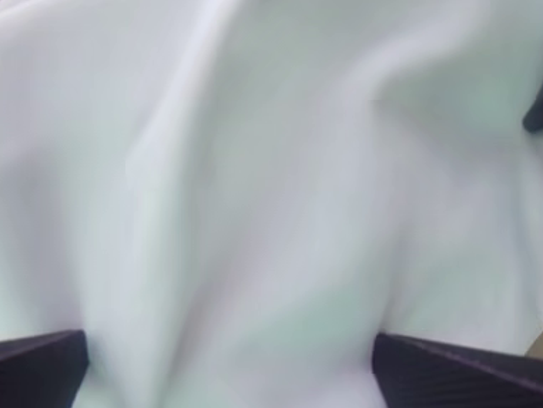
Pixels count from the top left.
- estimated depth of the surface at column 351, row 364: 111 mm
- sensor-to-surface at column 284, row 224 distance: 107 mm
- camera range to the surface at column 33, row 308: 107 mm
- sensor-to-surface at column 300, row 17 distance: 110 mm
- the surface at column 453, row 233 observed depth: 126 mm
